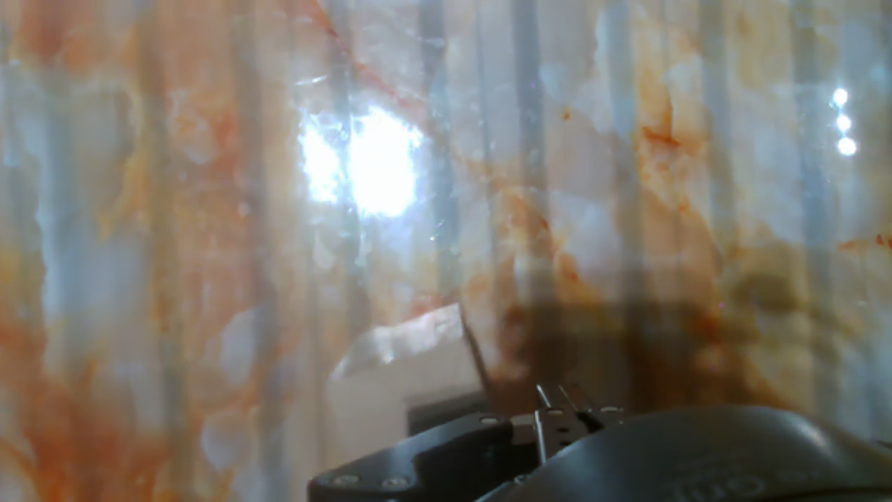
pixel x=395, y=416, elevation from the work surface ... 62 millimetres
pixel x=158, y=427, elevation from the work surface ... 0 millimetres
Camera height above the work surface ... 308 millimetres
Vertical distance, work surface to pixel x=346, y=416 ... 61 millimetres
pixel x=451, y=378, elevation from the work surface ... 61 millimetres
